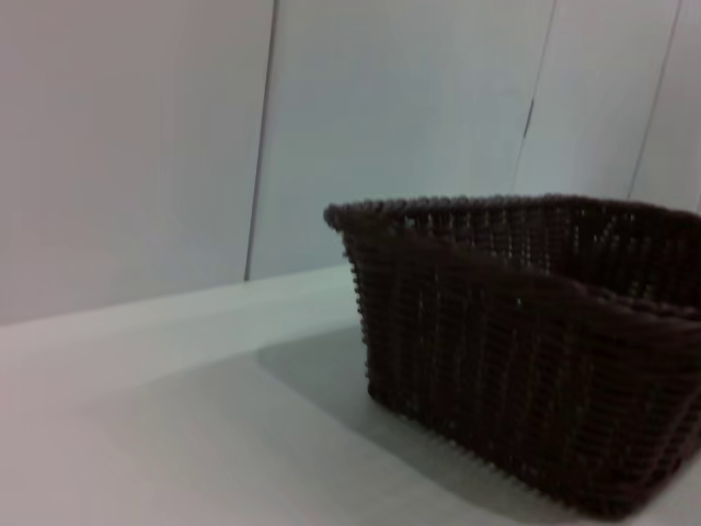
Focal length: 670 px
### which one is more distant point column 129, row 412 or point column 288, row 48
Point column 288, row 48

### What's the z-distance of point column 59, row 203 from the camera? I need it in inches.
16.8 in

### Looking at this photo, would you say point column 372, row 38 is nearer to the camera than point column 299, row 403?
No

### Estimate the distance between the camera and point column 220, row 300. I need it in inches.
20.5 in

### What's the camera's distance to point column 290, row 435? I need it in inches.
14.6 in

### Estimate the true distance between point column 129, row 412 and point column 220, row 300. I need it in inches.
6.4 in

